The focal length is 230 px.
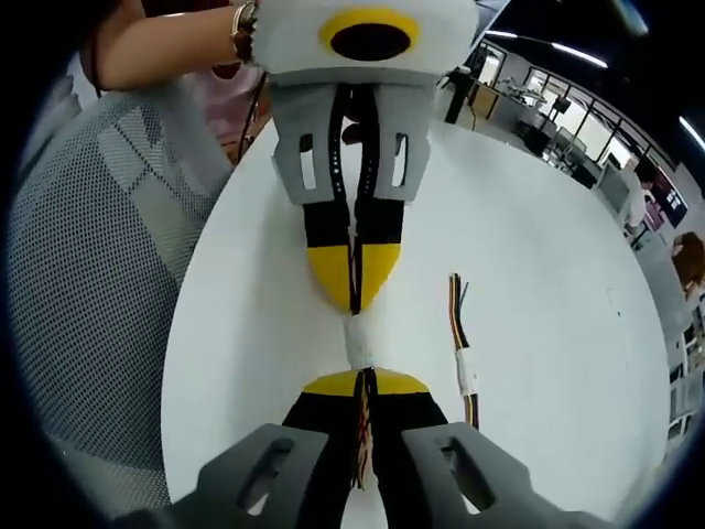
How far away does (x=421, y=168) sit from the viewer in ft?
0.35

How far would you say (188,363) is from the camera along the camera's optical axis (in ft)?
0.40

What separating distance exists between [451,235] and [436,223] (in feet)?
0.06

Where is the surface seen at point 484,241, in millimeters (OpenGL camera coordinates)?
(133, 29, -224)

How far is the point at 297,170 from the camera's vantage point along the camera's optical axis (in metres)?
0.10

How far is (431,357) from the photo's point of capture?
0.488 feet

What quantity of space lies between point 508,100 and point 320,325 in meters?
4.89

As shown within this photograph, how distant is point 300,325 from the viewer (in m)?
0.15

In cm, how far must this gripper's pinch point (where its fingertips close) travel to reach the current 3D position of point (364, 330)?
3.0

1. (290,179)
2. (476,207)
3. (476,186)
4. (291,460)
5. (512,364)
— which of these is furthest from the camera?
(476,186)

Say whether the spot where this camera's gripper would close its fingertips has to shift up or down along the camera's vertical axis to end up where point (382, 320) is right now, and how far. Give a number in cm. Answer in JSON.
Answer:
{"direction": "up", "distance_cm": 1.9}

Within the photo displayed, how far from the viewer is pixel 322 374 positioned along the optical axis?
5.29 inches

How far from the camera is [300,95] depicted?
82 mm

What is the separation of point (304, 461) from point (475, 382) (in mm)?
129

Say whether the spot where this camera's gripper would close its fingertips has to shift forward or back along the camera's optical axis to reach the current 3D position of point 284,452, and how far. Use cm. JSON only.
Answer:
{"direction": "back", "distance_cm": 7.8}

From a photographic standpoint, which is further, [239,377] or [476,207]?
[476,207]

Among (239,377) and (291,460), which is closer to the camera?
(291,460)

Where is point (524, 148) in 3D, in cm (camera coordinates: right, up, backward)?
(284.9, 208.7, -287.5)

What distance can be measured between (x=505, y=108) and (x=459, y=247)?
473.1 centimetres

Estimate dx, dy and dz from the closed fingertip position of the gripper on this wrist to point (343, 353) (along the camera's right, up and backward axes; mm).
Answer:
(-22, 1, -17)

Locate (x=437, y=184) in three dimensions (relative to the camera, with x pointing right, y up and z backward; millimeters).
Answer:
(99, 107, -271)

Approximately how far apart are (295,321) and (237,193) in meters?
0.16

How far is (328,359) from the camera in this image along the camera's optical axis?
0.461ft

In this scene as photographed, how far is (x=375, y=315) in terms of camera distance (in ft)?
0.53

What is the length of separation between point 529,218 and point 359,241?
301mm

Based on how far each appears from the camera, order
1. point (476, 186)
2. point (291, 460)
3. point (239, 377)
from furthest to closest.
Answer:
point (476, 186) → point (239, 377) → point (291, 460)

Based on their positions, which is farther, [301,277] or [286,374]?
[301,277]
